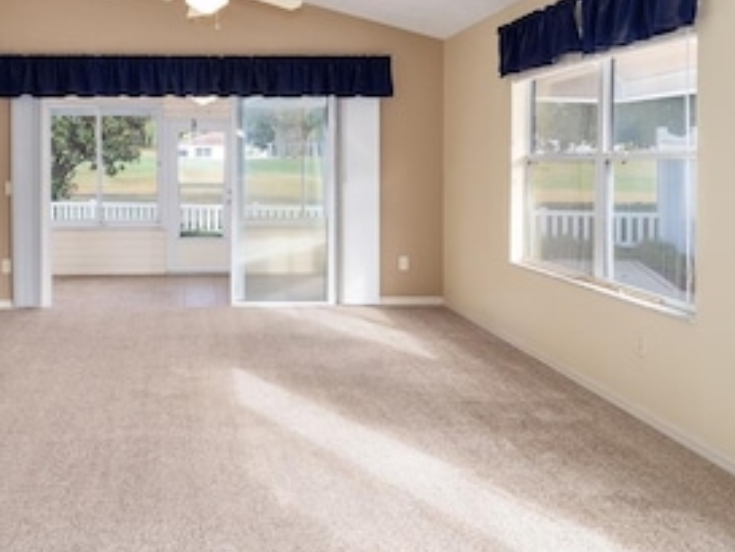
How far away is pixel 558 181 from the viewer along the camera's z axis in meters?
5.11

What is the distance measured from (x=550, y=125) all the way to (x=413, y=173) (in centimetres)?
190

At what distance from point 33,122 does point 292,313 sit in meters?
2.93

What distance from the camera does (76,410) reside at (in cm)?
374

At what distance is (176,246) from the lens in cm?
853

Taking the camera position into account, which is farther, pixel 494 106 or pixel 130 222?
pixel 130 222

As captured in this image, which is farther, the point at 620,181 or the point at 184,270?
the point at 184,270

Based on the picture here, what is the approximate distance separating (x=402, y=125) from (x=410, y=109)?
17 centimetres

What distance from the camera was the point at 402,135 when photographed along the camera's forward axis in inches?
269

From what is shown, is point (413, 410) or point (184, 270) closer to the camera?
point (413, 410)

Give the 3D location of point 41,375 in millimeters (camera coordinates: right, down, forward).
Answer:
(-2051, 633, 4299)

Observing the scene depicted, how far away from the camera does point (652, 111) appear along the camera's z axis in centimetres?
416

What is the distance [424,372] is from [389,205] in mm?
2425

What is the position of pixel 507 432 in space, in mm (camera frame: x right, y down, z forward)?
(629, 729, 3872)

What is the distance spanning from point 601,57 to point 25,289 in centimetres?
500

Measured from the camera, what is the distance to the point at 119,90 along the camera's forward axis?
6026 mm

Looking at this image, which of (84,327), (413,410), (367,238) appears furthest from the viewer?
(367,238)

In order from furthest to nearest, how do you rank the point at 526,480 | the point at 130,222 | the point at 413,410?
the point at 130,222 → the point at 413,410 → the point at 526,480

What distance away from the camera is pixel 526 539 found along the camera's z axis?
2.83 m

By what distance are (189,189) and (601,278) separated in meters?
5.35

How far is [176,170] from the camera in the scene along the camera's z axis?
8.41m

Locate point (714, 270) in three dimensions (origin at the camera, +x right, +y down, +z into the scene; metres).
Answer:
(1.49, -0.06, 3.64)

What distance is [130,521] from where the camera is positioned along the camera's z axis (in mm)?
2658
